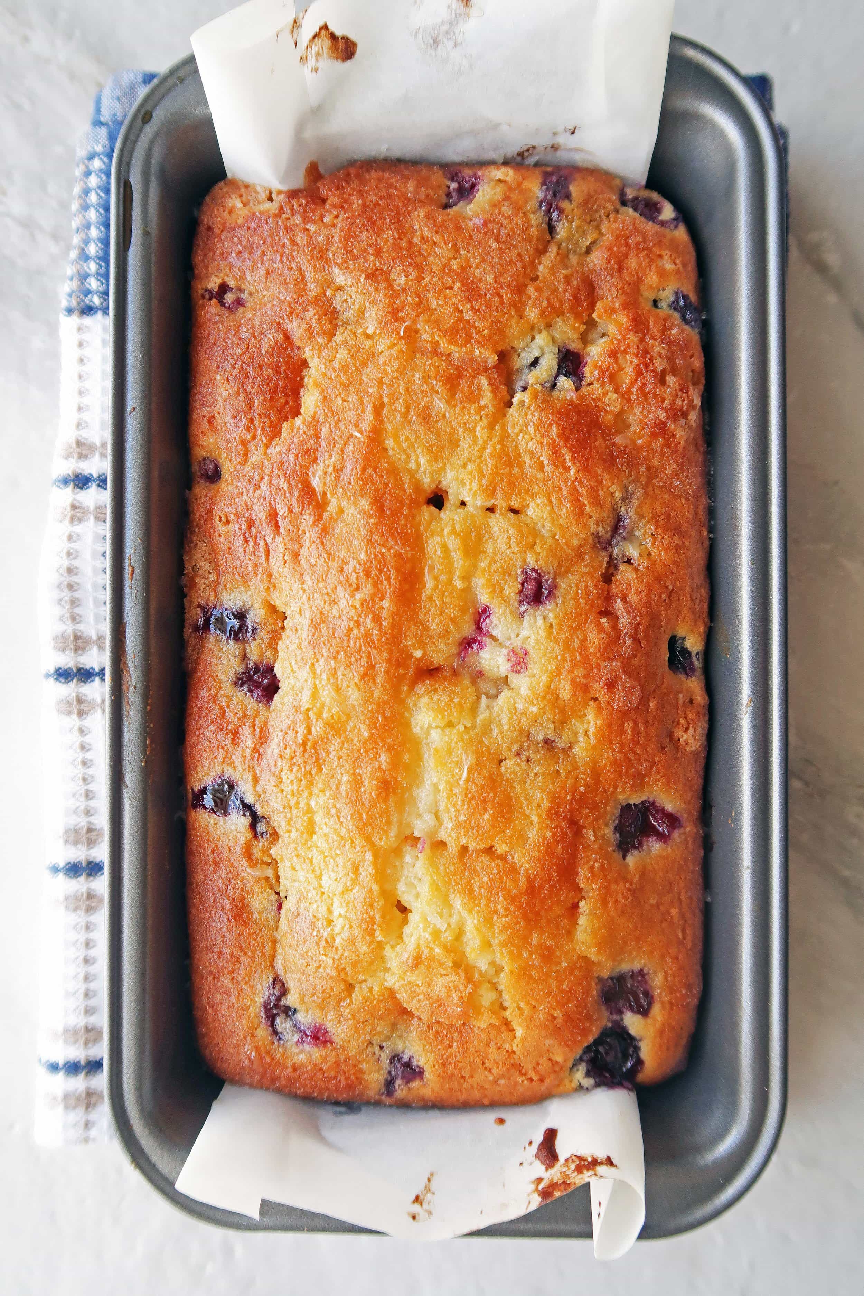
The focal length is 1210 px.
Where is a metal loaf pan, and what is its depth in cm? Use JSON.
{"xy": [742, 664], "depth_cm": 24.7}
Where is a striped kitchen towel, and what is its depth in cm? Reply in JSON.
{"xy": [74, 655], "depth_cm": 28.1}
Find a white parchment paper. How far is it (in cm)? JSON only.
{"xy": [421, 1163], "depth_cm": 25.1}
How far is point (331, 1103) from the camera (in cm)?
25.8
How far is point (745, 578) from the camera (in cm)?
24.6
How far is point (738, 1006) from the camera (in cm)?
24.8
